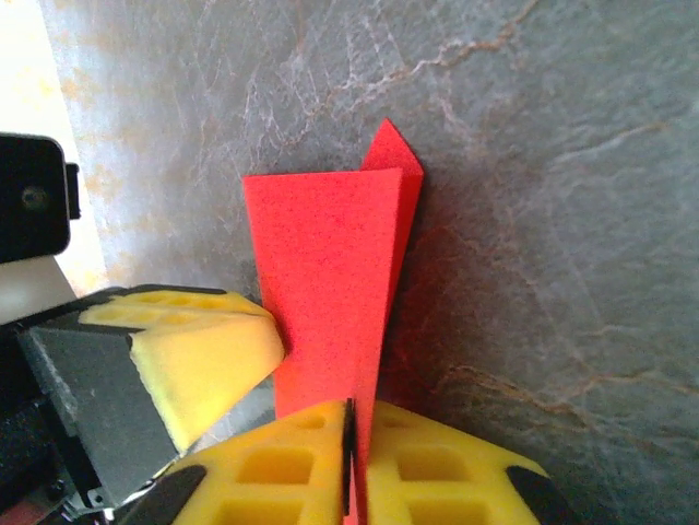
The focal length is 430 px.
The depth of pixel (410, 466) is 73mm.
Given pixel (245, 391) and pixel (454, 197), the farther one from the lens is pixel (245, 391).
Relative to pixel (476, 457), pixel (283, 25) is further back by 34mm.
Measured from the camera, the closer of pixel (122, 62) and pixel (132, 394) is pixel (132, 394).
